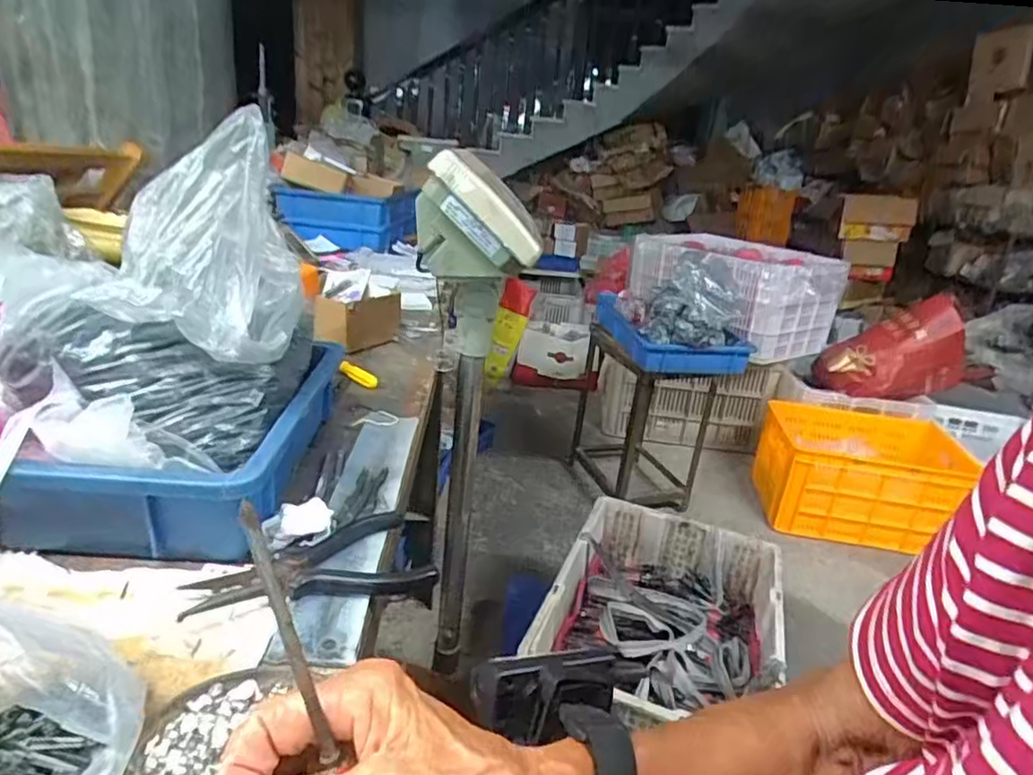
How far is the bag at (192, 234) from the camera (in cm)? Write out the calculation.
Opposite edges: (256, 105), (133, 322)
Actual size across the line of sight: about 18.7 cm
Size in pixels = sqrt((256 - 133)^2 + (322 - 105)^2) = 249 px
Focal length: about 620 px
Distance = focal length * actual size / size in pixels = 620 * 18.7 / 249 = 46.6 cm
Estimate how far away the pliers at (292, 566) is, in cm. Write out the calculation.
Opposite edges: (177, 589), (431, 562)
Actual size across the line of sight: about 17.6 cm
Size in pixels = sqrt((431 - 177)^2 + (589 - 562)^2) = 255 px
Distance = focal length * actual size / size in pixels = 620 * 17.6 / 255 = 42.8 cm
